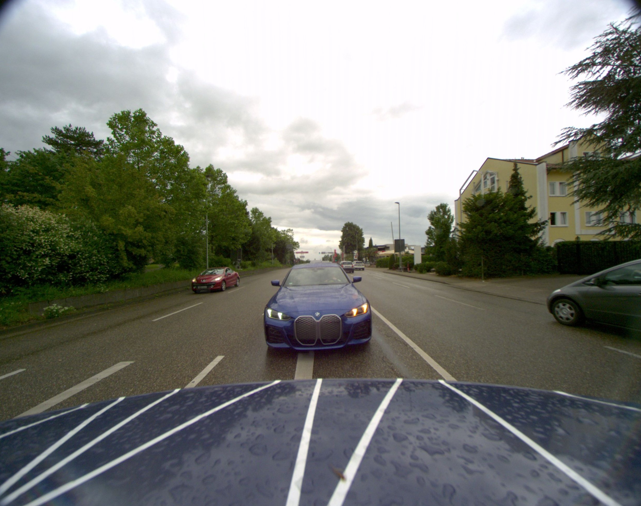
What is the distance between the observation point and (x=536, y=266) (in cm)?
1523

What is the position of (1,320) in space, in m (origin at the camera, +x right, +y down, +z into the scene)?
(-8.75, 1.85, 6.45)

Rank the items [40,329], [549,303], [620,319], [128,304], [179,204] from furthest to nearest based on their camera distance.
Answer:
[179,204] → [128,304] → [549,303] → [40,329] → [620,319]

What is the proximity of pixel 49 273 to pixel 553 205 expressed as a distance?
3798 cm

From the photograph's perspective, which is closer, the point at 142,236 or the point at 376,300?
the point at 376,300

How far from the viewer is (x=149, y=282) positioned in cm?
1251

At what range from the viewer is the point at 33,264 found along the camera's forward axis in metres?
7.85

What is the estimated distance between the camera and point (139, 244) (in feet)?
36.3

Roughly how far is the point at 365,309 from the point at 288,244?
222 ft

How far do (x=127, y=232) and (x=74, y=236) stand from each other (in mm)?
1916

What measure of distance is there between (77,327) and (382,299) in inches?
402

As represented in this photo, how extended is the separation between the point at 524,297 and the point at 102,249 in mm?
17857

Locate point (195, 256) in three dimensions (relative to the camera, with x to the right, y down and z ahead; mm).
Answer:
(-9736, 270, 18527)

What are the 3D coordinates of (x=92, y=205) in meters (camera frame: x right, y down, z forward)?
(-10.26, -2.13, 10.74)

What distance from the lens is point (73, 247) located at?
8.71 meters

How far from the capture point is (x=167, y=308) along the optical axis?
30.8 ft

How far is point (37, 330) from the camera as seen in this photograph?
22.4 feet

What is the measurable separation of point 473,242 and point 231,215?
24.1 metres

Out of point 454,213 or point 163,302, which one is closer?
point 163,302

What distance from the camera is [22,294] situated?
7.46 m

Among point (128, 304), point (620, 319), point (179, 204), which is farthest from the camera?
point (179, 204)

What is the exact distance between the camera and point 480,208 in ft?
51.1
